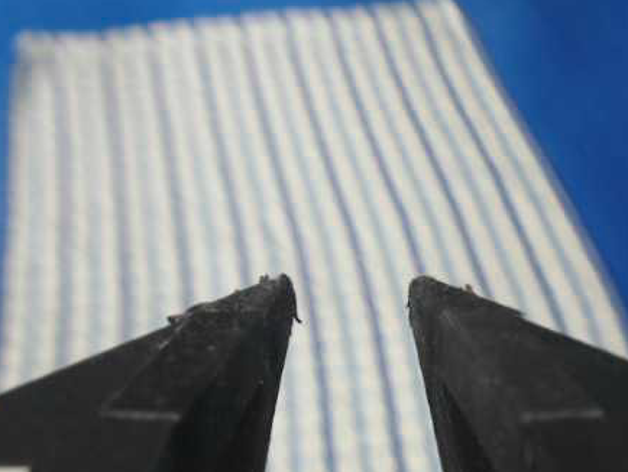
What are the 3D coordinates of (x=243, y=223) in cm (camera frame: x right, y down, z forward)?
(-3.1, -0.5, 42.1)

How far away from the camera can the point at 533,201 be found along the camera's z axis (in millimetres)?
424

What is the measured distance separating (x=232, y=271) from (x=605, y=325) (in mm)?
158

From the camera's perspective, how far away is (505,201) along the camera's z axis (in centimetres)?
42.4

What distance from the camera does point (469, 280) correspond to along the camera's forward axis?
0.399 metres

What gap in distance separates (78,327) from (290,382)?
0.297 ft

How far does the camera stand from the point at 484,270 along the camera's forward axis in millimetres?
401

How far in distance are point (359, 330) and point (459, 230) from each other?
0.220 ft

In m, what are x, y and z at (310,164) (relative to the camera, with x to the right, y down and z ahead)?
(-0.002, -0.033, 0.442)

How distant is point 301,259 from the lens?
16.10 inches

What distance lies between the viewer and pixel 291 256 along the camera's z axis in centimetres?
41.0

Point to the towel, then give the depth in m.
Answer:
(284, 193), 0.431 m

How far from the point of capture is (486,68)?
485 millimetres

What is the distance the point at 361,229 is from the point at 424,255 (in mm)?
31

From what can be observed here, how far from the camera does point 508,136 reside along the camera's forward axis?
45.2 centimetres
